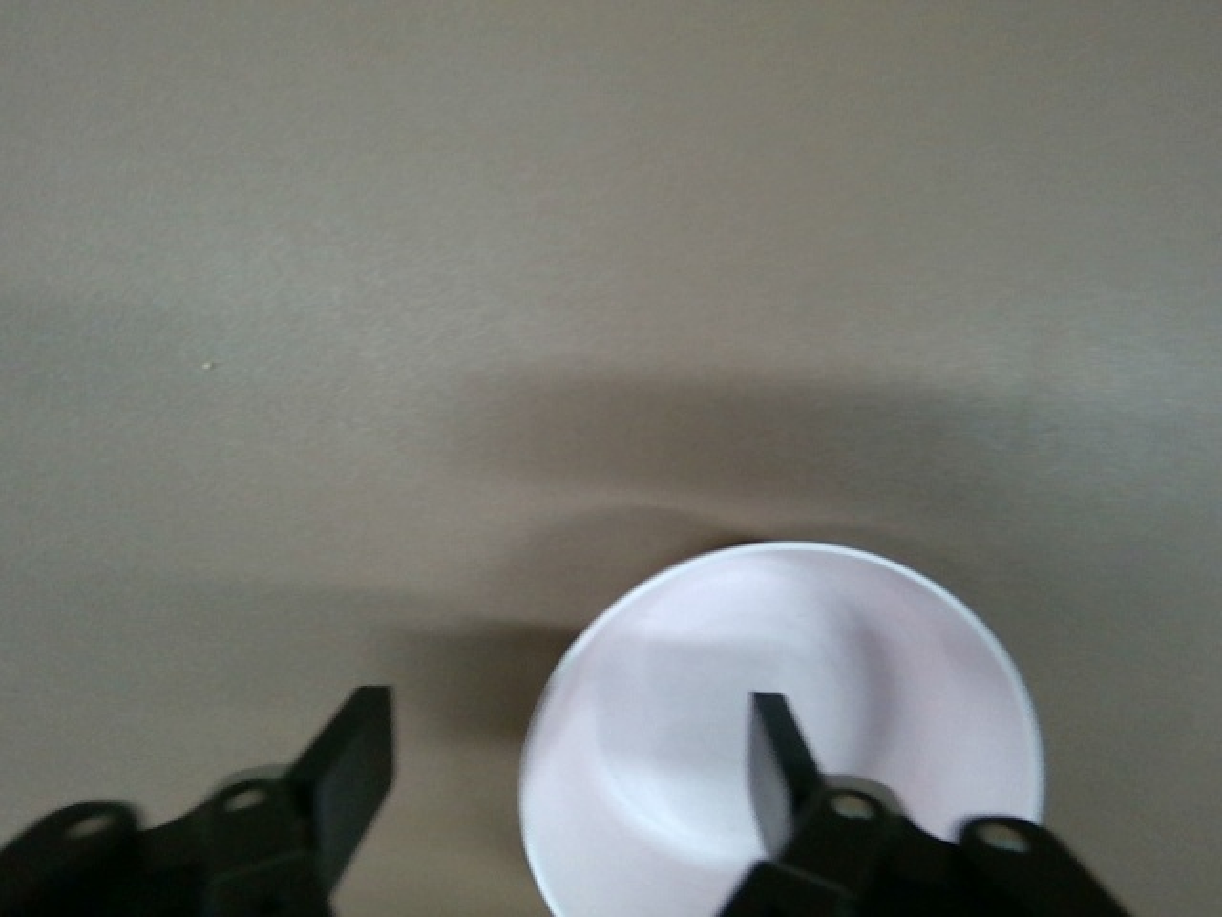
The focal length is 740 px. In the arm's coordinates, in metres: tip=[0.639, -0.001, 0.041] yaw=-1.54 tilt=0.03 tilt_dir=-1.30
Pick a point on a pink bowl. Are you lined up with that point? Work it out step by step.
Pink bowl: at (860, 669)
Going straight down, the gripper lands at: (574, 694)
Gap right in the picture ≈ 0.081 m
Gap up in the picture ≈ 0.000 m
Picture right, in the arm's axes = (cos(yaw), sin(yaw)) = (cos(-1.54), sin(-1.54)) = (0.031, -1.000)
Picture up, in the arm's axes = (-sin(yaw), cos(yaw)) = (1.000, 0.031)
Move = gap right * picture right + gap up * picture up = 0.081 * (0.031, -1.000) + 0.000 * (1.000, 0.031) = (0.003, -0.081) m
Target = tip + move = (0.639, -0.001) + (0.003, -0.081) = (0.642, -0.082) m
Length of the move = sqrt(0.003^2 + (-0.081)^2) = 0.081 m
Lined up (within 0.02 m)? 0.081 >= 0.02, so no
